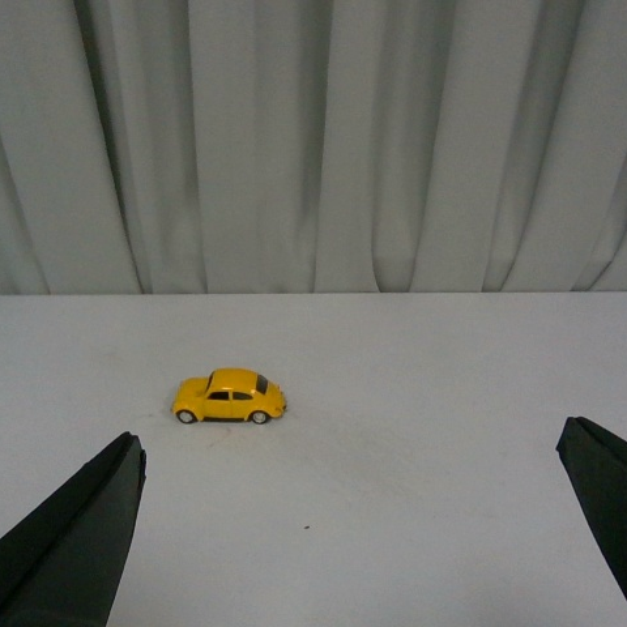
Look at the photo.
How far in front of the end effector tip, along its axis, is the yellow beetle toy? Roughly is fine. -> 285 mm
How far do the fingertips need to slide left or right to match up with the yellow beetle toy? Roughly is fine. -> left: 59 mm
